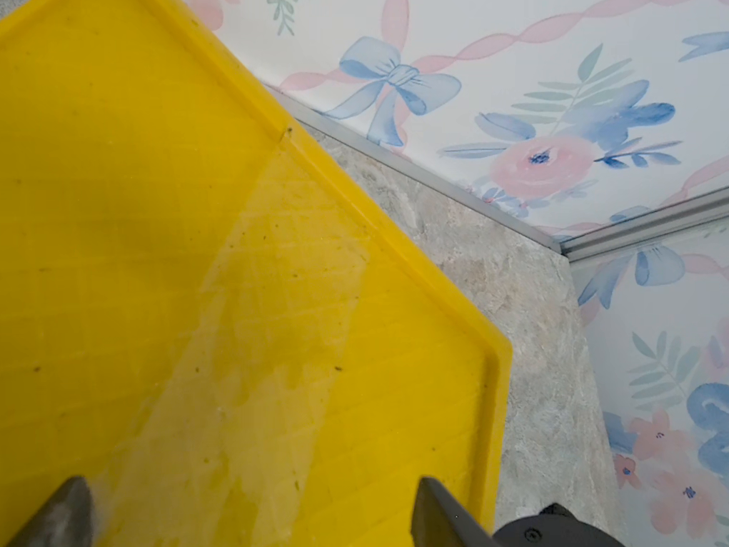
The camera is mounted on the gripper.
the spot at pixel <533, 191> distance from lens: 76 centimeters
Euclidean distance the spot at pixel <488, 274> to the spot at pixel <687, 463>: 36 centimeters
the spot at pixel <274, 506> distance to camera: 12 centimeters
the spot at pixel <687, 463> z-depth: 78 centimeters
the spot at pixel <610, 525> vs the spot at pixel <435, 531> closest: the spot at pixel <435, 531>
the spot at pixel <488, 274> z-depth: 69 centimeters
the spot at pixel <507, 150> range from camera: 67 centimeters
